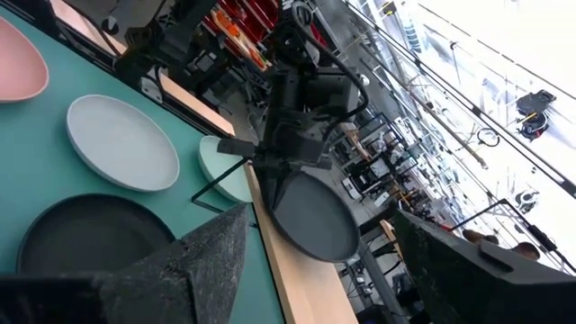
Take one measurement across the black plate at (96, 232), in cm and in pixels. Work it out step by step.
True span ≈ 17.2 cm
Edges: (24, 237), (167, 229)
Span in pixels = √((167 - 24)² + (237 - 229)²) = 143 px
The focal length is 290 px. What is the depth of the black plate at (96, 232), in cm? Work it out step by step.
Distance = focal length × true span / span in pixels = 290 × 17.2 / 143 = 34.9 cm
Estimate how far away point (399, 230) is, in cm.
10.1
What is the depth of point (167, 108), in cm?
68.7
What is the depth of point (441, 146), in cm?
466.0
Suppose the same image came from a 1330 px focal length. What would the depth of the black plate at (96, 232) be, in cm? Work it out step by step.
Distance = focal length × true span / span in pixels = 1330 × 17.2 / 143 = 160.0 cm
